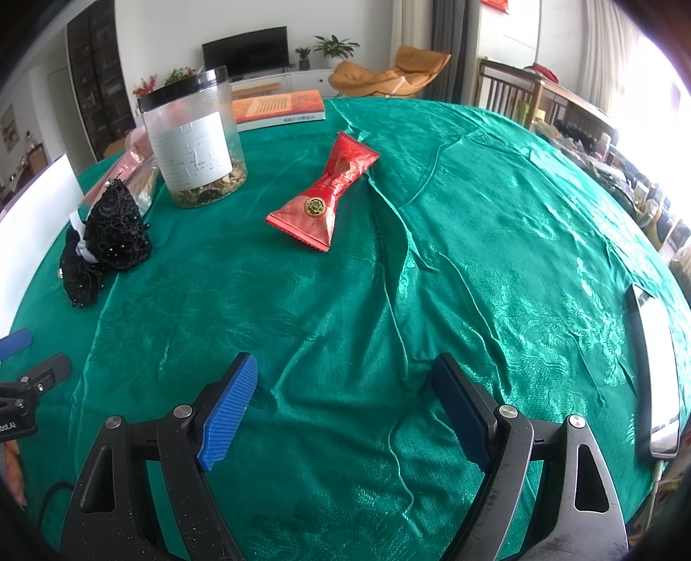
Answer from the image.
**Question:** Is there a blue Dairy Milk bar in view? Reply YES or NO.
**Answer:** NO

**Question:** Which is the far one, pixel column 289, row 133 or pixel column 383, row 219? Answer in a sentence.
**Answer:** Pixel column 289, row 133 is the farther one.

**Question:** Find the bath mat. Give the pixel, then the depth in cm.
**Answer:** I can't find the bath mat in this picture.

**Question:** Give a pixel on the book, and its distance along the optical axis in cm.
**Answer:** column 278, row 110, 34.2 centimeters

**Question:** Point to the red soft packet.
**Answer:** column 328, row 190

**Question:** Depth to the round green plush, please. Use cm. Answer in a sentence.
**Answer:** I can't answer that: there isn't a round green plush in the photo.

